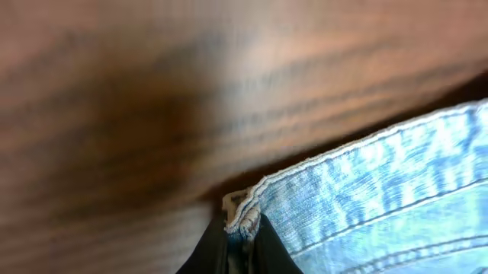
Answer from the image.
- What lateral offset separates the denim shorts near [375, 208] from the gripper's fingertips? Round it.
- 7 centimetres to the right.
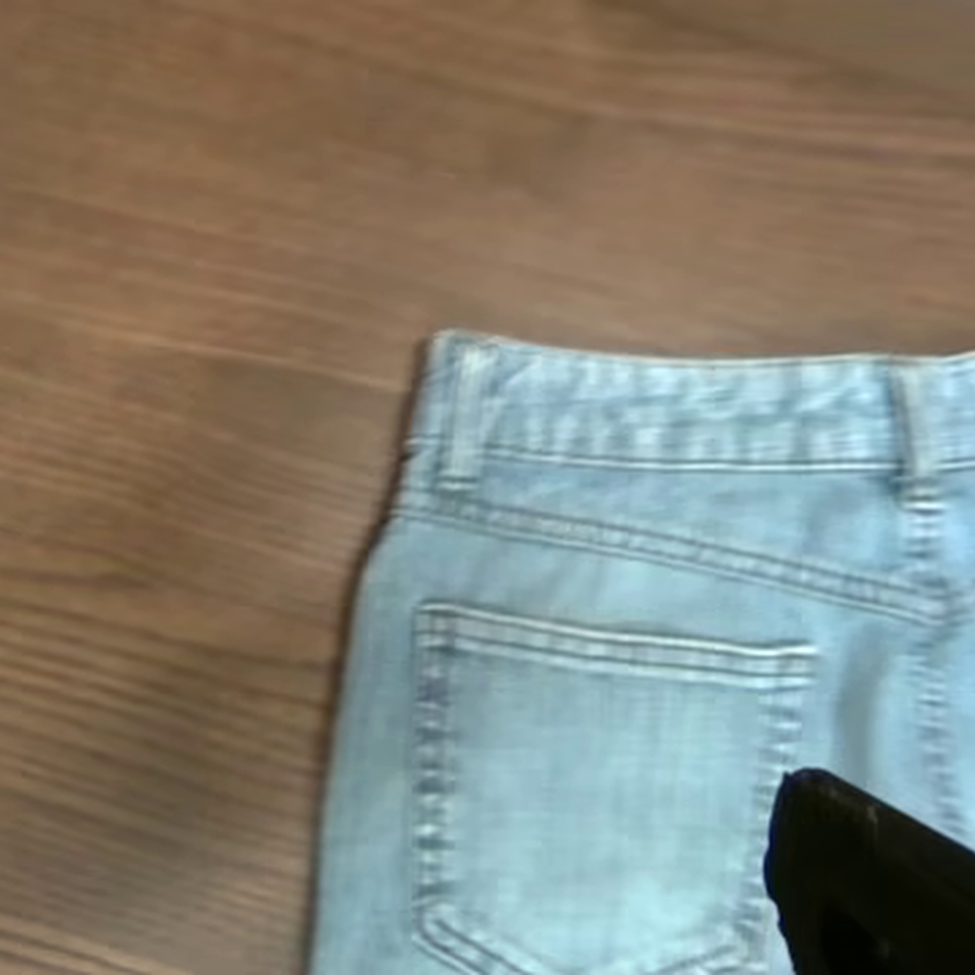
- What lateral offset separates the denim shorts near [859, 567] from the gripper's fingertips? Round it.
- 17 centimetres to the right.
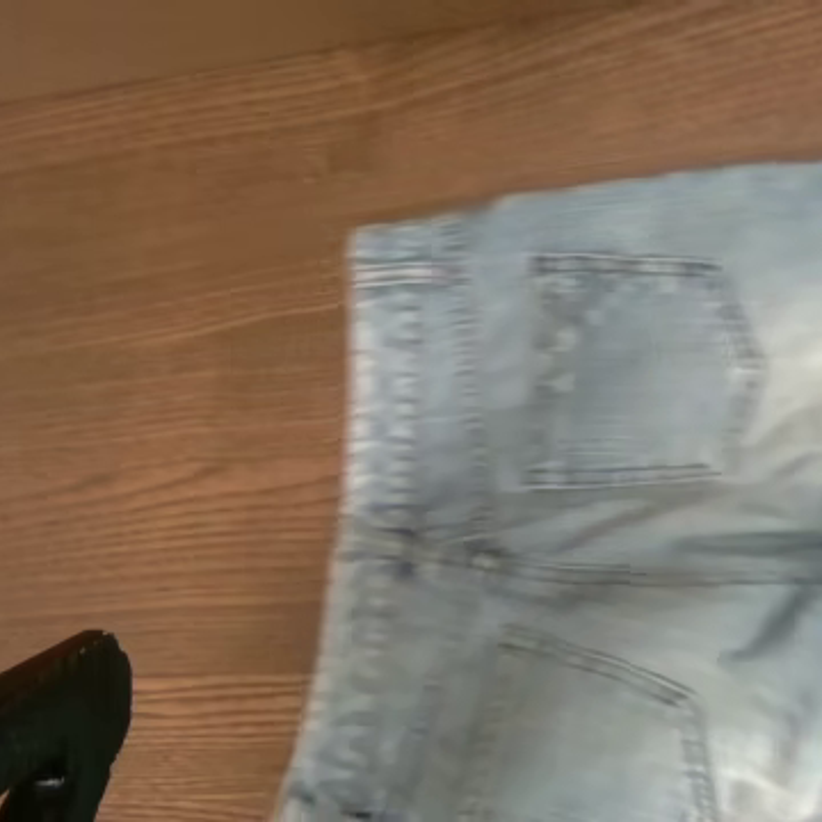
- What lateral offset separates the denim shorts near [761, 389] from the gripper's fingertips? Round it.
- 15 centimetres to the right.
